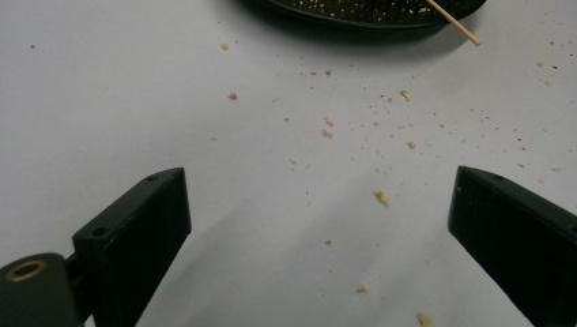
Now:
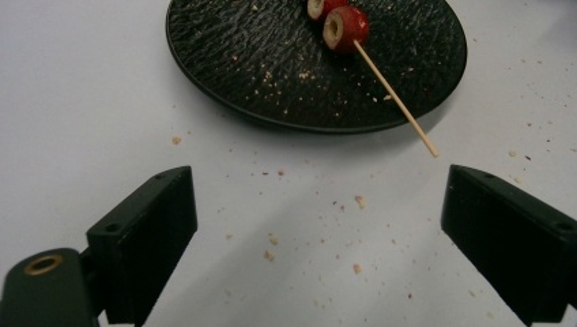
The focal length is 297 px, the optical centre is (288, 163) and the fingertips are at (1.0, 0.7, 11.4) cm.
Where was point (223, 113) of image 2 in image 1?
[269, 26]
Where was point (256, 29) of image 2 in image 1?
out of view
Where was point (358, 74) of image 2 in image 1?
out of view
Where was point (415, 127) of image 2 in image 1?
[456, 25]
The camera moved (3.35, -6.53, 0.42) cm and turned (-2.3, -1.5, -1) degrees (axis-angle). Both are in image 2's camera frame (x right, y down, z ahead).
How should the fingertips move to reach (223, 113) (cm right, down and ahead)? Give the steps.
In image 1: (269, 26)
Lens distortion: small
With the camera's turn undone = (269, 26) rotated by (2.3, 1.5, 1) degrees = (279, 11)
Shift in y = 11 - 113 = -102 px
Pixels from centre = 11 - 163 = -152 px
Depth = (focal length * move down - pixels from centre * move ahead) / shift = (297 * (-6.53) - (-152) * 0.42) / (-102) = (-1939.41 - (-63.84)) / (-102) = -1875.57 / (-102) = 18.4 cm
Right of the camera = (x - centre x) * depth / focal length = (223 - 288) * 18.4 / 297 = -4.0 cm
Down from the camera = (y - centre y) * depth / focal length = (113 - 163) * 18.4 / 297 = -3.1 cm
Offset = (right, down, depth) - fingertips = (-4.0, -3.1, 18.4) - (1.0, 0.7, 11.4) = (-5.0, -3.8, 7.0) cm
Between the fingers? no
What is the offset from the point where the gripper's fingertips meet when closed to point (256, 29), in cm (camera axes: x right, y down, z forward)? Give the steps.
In image 1: out of view, so can't triangulate
Depth by eye ≈ 21.4 cm
Right of the camera ≈ -2.4 cm
Down from the camera ≈ -9.8 cm
Offset = (right, down, depth) - fingertips = (-2.4, -9.8, 21.4) - (1.0, 0.7, 11.4) = (-3.4, -10.5, 10.0) cm
Between the fingers? no
